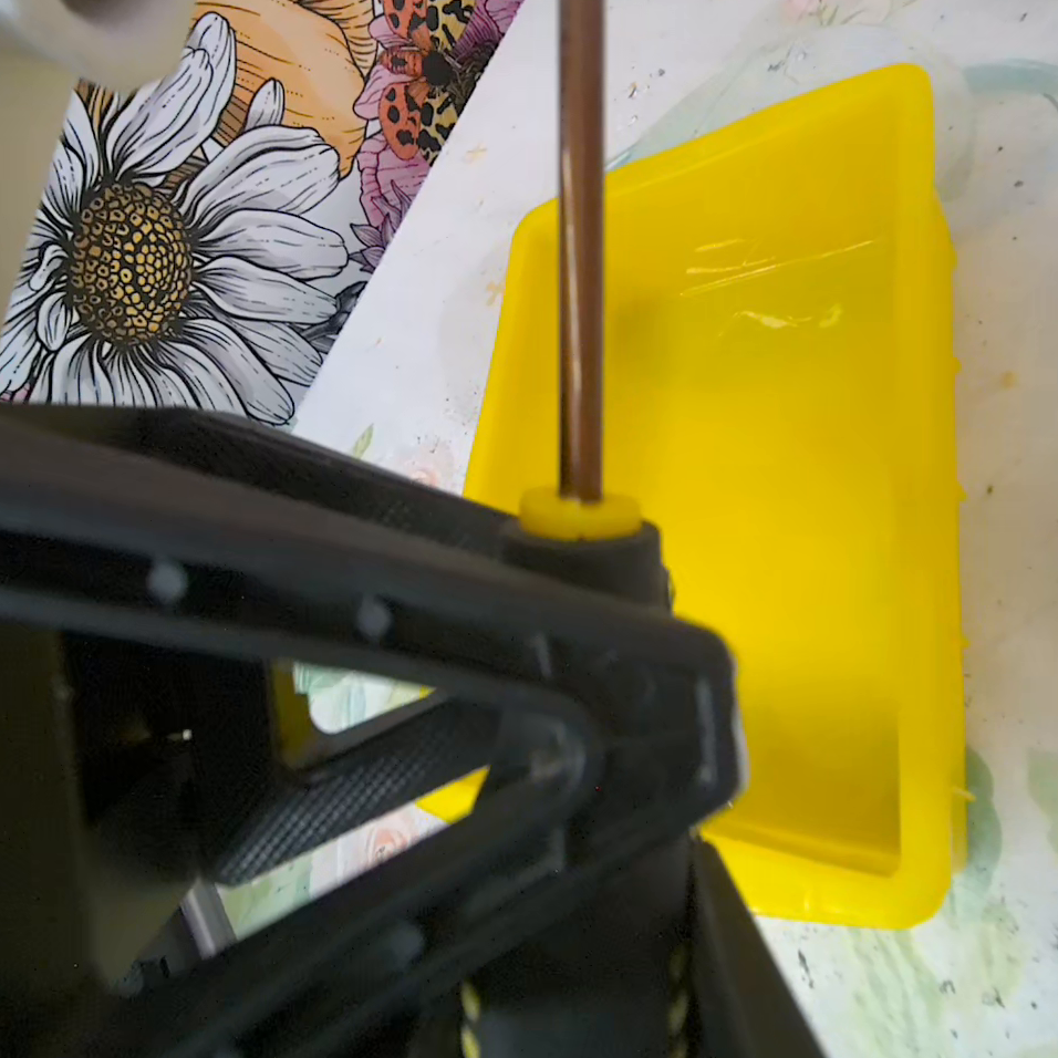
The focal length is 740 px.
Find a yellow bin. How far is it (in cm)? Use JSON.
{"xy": [777, 241], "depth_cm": 31.9}
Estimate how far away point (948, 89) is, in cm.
32.1
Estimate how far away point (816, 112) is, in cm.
26.1
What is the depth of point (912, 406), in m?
0.202
